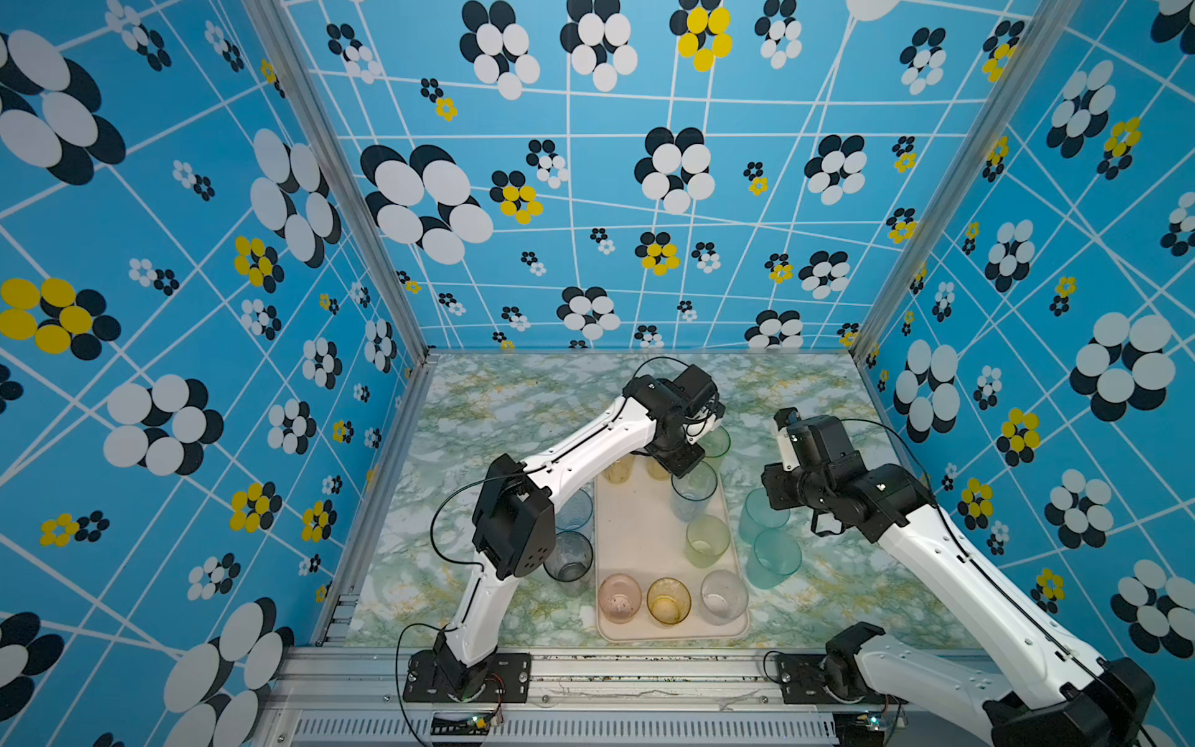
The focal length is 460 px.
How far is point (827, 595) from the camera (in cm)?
83.6
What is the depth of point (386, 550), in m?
0.898
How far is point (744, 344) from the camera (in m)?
1.266
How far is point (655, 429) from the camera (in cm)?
61.0
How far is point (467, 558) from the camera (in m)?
0.886
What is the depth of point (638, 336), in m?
1.244
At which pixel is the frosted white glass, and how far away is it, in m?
(723, 599), 0.824 m
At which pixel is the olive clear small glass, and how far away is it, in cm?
(669, 602), 82.6 cm
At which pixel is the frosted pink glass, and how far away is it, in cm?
(620, 596), 83.1 cm
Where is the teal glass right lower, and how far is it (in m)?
(777, 555), 0.828 m
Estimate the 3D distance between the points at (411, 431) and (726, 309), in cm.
83.0
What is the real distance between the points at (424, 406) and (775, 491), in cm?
83.8
